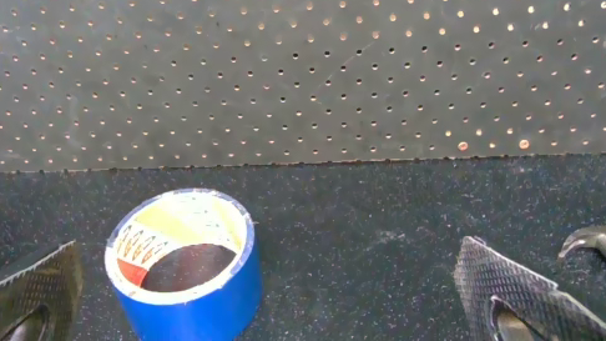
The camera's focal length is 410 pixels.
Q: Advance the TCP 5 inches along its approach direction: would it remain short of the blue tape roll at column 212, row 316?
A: no
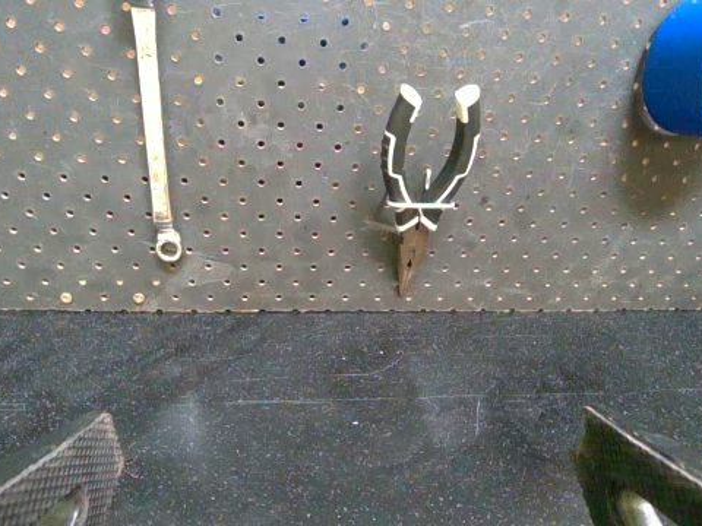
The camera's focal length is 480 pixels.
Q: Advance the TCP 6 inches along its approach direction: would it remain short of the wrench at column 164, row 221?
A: yes
